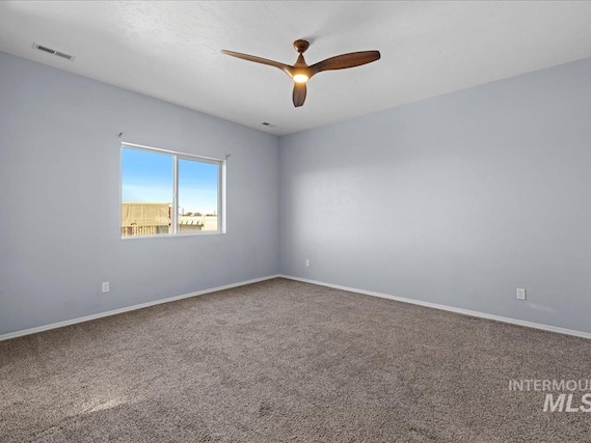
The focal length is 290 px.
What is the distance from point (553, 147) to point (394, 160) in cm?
175

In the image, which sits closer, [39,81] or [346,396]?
[346,396]

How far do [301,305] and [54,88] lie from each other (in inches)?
146

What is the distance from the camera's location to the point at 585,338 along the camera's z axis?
8.99 feet

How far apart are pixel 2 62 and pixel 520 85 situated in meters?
5.28

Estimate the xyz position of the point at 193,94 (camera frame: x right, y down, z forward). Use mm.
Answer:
(-1309, -1638, 3849)

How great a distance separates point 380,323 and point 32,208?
3827 mm

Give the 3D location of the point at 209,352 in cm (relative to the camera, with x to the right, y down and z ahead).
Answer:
(-74, 114, 258)

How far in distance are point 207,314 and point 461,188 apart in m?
3.47

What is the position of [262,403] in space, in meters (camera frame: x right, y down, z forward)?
(-0.21, 1.15, 1.86)

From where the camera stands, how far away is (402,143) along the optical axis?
161 inches

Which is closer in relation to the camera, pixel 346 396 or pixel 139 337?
pixel 346 396

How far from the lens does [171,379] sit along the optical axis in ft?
7.07

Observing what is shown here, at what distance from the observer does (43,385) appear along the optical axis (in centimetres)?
210

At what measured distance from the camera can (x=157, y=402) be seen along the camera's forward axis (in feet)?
6.19

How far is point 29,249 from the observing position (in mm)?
3043

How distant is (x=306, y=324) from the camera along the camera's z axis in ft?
10.6

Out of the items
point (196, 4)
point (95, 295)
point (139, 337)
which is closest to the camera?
point (196, 4)

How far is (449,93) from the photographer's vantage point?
3667 millimetres

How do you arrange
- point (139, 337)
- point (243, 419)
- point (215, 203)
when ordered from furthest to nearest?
1. point (215, 203)
2. point (139, 337)
3. point (243, 419)

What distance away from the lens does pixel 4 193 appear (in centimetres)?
291

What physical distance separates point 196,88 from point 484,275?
412 centimetres

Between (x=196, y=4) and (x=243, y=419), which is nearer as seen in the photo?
(x=243, y=419)
